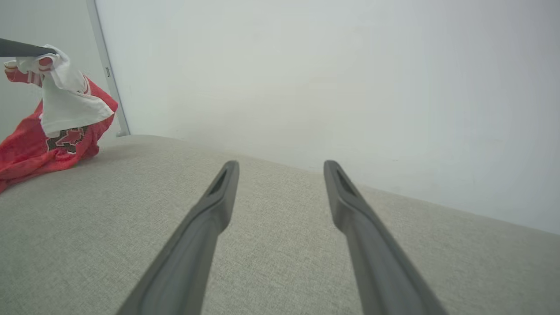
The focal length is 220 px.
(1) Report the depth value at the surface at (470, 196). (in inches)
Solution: 18.3 inches
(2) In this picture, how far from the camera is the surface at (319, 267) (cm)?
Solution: 21.7 centimetres
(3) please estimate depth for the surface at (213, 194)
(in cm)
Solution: 8.6 centimetres
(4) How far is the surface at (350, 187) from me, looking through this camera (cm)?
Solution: 8.6 centimetres
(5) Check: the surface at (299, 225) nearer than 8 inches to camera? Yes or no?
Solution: no
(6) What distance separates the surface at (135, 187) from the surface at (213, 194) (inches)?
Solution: 12.7 inches
